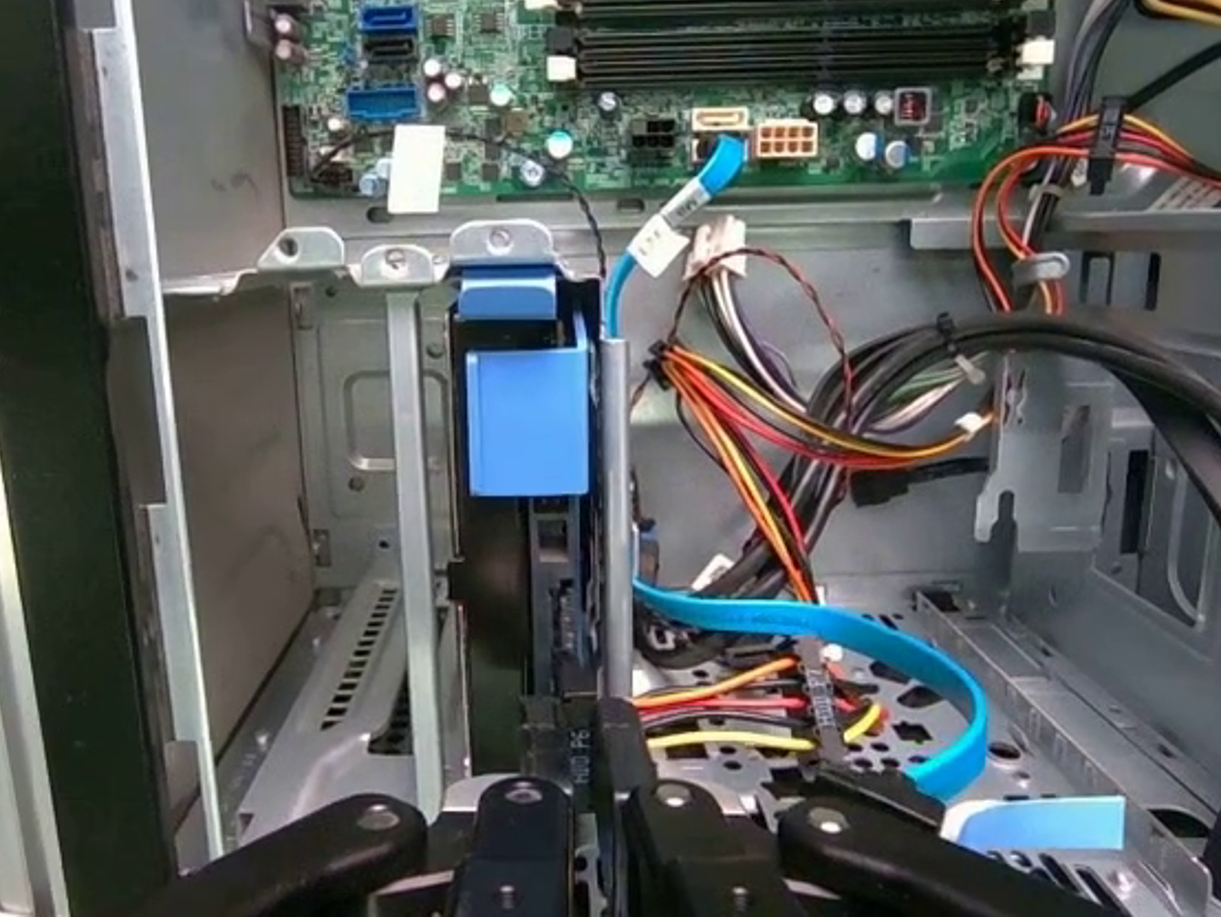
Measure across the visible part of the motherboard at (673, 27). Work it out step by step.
Physical span ≈ 23.2 cm
Edges: (269, 27), (1047, 27)
Span in pixels = 1047 − 269 = 778 px
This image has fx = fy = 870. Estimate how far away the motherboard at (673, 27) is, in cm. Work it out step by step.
Distance from the camera = focal length × physical span ÷ span in pixels = 870 × 23.2 ÷ 778 = 25.9 cm
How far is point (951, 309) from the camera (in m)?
0.30
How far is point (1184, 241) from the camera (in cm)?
21.4
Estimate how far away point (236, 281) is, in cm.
15.2
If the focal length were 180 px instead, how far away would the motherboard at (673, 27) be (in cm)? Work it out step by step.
Distance from the camera = focal length × physical span ÷ span in pixels = 180 × 23.2 ÷ 778 = 5.4 cm
